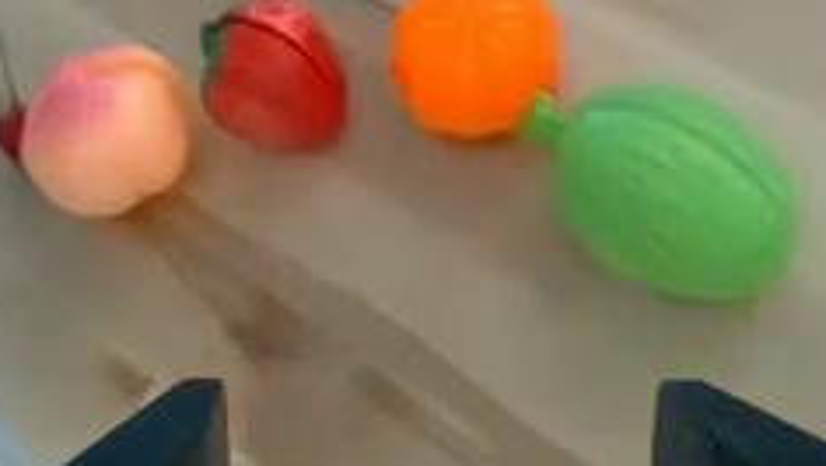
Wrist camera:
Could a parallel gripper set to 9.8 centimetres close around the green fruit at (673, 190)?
Yes.
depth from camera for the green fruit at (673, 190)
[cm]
Approximately 28.9 centimetres.
